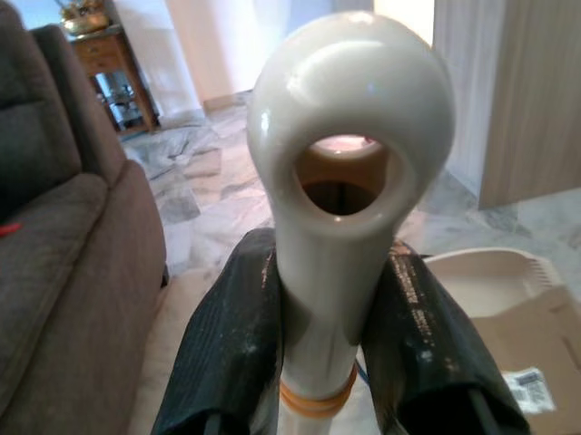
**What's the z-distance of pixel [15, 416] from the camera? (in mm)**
approximately 458 millimeters

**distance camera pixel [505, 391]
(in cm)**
approximately 6.2 centimeters

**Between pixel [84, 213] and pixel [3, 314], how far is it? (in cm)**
approximately 32.8 centimeters

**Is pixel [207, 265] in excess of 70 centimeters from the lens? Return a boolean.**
true

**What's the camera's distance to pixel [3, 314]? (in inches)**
approximately 19.6 inches

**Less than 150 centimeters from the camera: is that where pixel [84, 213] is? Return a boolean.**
true

